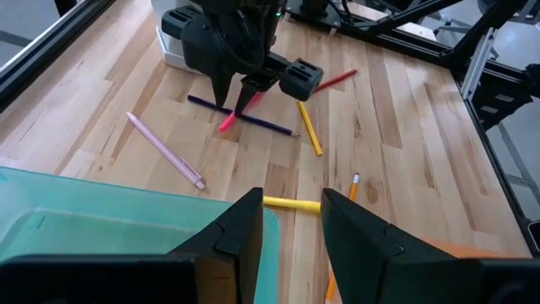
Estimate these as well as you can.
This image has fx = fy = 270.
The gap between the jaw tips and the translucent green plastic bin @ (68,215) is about 10.7 inches.
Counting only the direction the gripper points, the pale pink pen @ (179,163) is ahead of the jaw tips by 8.4 inches.
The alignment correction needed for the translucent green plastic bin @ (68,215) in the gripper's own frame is 8.4 inches to the left and 3.7 inches down.
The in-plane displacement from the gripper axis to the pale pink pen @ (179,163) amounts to 4.9 inches to the left and 2.7 inches down.
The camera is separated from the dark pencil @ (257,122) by 15.8 inches.
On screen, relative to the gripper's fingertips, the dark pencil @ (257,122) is higher.
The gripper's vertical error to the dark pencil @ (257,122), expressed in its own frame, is 1.5 inches down.
